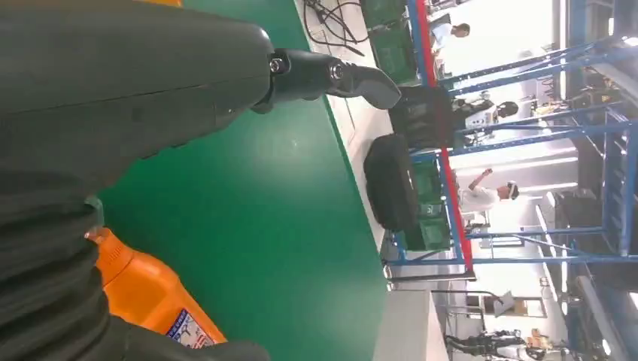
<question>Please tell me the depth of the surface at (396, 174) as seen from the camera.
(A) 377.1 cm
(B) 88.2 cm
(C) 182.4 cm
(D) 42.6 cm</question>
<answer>B</answer>
